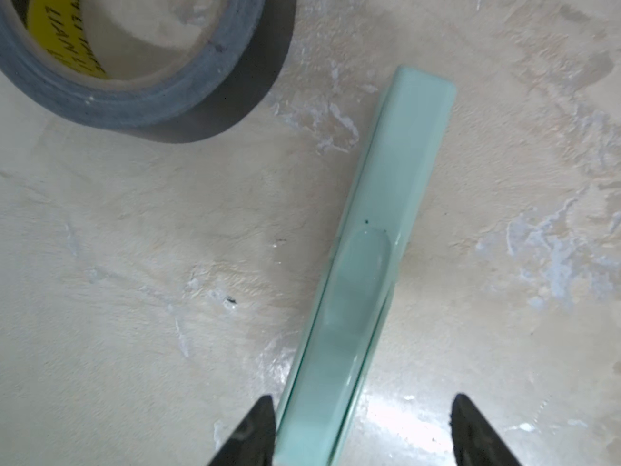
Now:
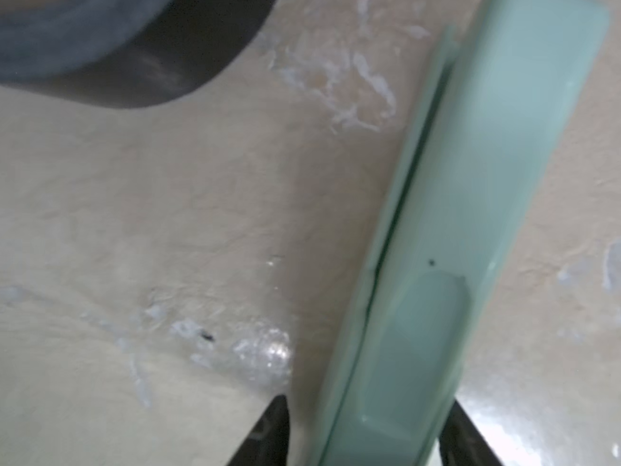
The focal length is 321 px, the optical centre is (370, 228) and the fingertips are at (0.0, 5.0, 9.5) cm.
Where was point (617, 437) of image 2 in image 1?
[531, 367]
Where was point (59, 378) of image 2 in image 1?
[123, 336]
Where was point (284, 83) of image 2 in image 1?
[285, 123]
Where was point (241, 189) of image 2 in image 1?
[256, 194]
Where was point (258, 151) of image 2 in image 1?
[268, 168]
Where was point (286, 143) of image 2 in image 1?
[286, 162]
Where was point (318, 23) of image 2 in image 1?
[306, 85]
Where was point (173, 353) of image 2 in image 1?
[206, 314]
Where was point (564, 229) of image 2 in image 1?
[477, 214]
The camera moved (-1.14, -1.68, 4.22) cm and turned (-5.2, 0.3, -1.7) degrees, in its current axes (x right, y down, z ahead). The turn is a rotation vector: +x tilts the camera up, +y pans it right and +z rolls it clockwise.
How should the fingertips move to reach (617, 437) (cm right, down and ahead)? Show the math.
Same point in image 1: (531, 367)
Lens distortion: small
With the camera's turn undone = (531, 367) rotated by (5.2, -0.3, 1.7) degrees = (520, 338)
Parallax in y = 338 - 437 = -99 px
Pixels from centre = 338 - 228 = 110 px
Depth = (focal length × move down - pixels from centre × move ahead) / parallax = (321 × (-1.68) - 110 × 4.22) / (-99) = (-539.28 - 464.2) / (-99) = -1003.48 / (-99) = 10.1 cm
Right of the camera ≈ 7.8 cm
Down from the camera ≈ 6.2 cm
From the fingertips = (right, down, depth) - fingertips = (7.8, 6.2, 10.1) - (0.0, 5.0, 9.5) = (7.8, 1.2, 0.6) cm
Between the fingers? no
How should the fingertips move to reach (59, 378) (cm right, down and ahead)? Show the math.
Same point in image 1: (123, 336)
Lens distortion: small
With the camera's turn undone = (123, 336) rotated by (5.2, -0.3, 1.7) degrees = (124, 298)
Parallax in y = 298 - 378 = -80 px
Pixels from centre = 298 - 228 = 70 px
Depth = (focal length × move down - pixels from centre × move ahead) / parallax = (321 × (-1.68) - 70 × 4.22) / (-80) = (-539.28 - 295.4) / (-80) = -834.68 / (-80) = 10.4 cm
Right of the camera ≈ -10.1 cm
Down from the camera ≈ 4.6 cm
From the fingertips = (right, down, depth) - fingertips = (-10.1, 4.6, 10.4) - (0.0, 5.0, 9.5) = (-10.1, -0.4, 0.9) cm
Between the fingers? no
